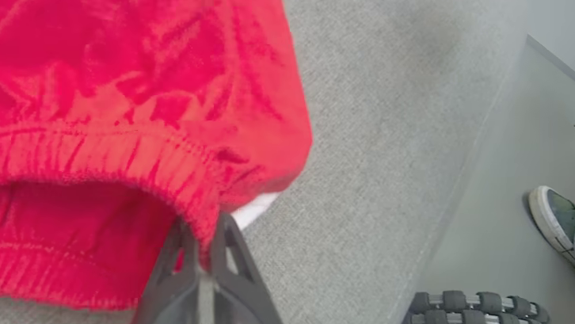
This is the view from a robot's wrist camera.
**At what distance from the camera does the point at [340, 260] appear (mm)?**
about 171 millimeters

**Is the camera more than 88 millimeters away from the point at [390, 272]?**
yes

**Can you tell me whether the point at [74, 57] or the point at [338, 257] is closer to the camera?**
the point at [74, 57]

